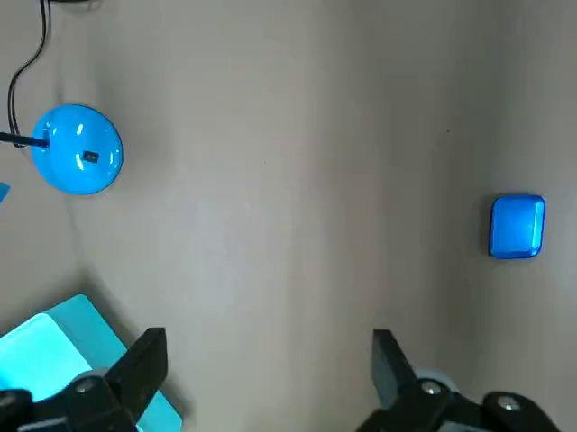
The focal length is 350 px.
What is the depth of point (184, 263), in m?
0.596
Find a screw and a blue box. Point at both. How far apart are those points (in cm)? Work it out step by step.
Screw: at (508, 402), depth: about 8.9 cm
Blue box: at (517, 215), depth: about 55.6 cm
Offset across the image: about 31.4 cm
Depth offset = 55.6 - 8.9 = 46.7 cm
Total distance = sqrt(offset across the image^2 + depth offset^2) = sqrt(31.4^2 + 46.7^2) = 56.3 cm
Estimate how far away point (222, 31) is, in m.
0.533
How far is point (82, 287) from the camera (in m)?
0.602
